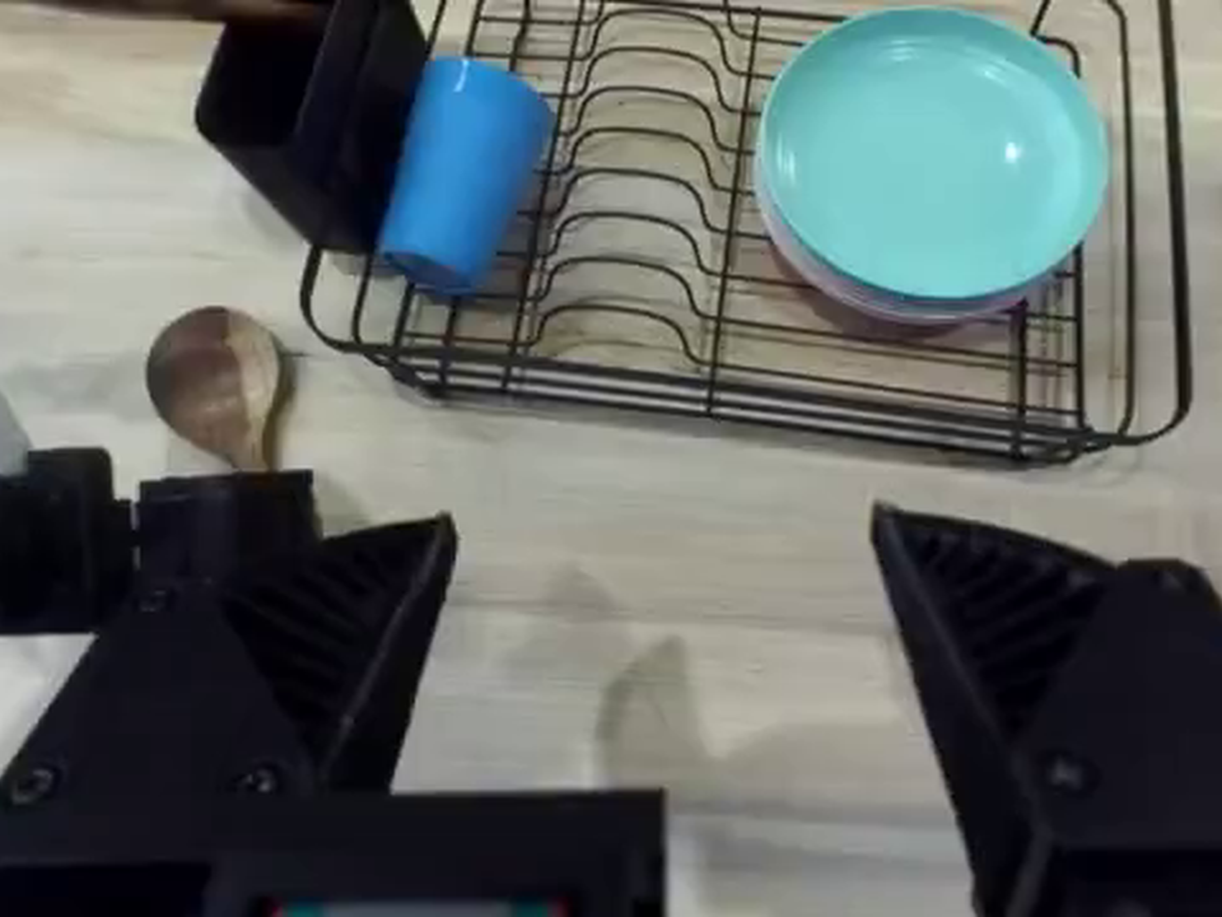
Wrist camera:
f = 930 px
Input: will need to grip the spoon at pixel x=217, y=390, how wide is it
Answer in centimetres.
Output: 7.6
